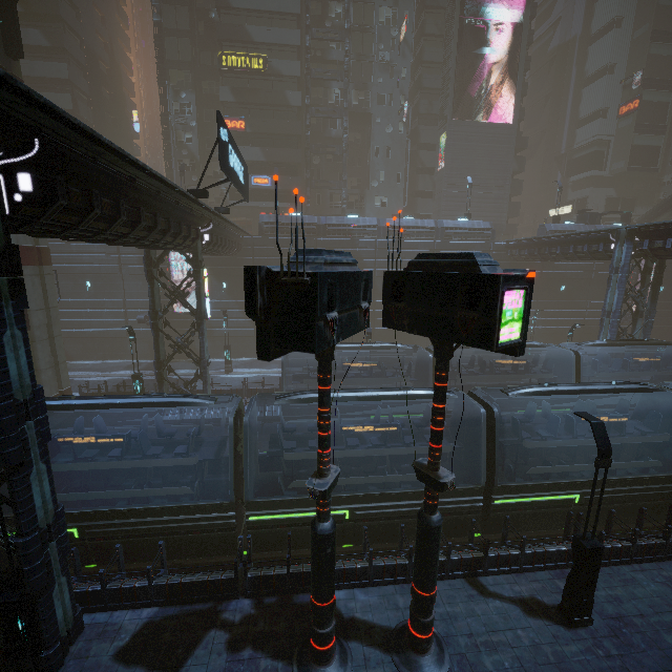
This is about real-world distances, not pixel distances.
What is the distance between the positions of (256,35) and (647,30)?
55420mm

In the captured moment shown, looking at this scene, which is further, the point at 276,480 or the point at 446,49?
the point at 446,49

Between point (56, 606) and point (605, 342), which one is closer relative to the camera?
point (56, 606)

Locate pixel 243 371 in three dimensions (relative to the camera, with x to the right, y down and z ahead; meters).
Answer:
(-8.34, 3.16, 30.16)

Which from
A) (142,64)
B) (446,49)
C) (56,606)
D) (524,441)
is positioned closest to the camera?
(56,606)

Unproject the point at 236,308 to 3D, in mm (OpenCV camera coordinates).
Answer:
(-9745, -2733, 33000)

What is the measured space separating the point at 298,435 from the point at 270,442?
3.44 ft

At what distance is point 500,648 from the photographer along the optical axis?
8469 millimetres

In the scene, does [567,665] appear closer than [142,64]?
Yes

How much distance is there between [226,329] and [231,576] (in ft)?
85.9

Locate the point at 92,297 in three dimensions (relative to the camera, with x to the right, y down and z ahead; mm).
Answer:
(-22800, -3595, 31516)

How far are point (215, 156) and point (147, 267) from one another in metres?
28.9

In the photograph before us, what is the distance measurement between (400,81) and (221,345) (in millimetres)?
38979

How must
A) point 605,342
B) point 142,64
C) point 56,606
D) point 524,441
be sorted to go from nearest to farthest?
point 56,606, point 524,441, point 605,342, point 142,64

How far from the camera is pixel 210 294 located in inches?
1284

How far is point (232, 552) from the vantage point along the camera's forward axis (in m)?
11.2

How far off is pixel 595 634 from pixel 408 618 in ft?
16.8

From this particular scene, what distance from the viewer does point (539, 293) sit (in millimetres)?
36375

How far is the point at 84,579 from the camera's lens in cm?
1123

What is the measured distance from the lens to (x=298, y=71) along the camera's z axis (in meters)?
37.8

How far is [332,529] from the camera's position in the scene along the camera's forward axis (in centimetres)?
715

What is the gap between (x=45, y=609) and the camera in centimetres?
752

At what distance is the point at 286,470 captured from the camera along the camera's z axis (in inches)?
503
